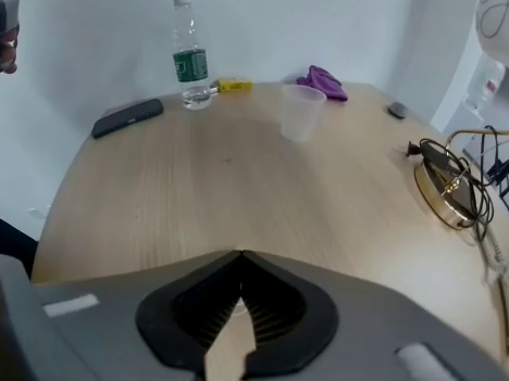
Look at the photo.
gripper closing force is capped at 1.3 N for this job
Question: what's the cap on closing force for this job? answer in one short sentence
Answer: the closing force is capped at 1.3 N.

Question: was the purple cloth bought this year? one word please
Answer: unknown

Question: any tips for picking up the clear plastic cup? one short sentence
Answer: grip it gently around the sides so the thin plastic doesn't get crushed.

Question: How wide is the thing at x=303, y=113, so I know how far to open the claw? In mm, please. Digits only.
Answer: 56

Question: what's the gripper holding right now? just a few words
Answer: nothing, it's empty

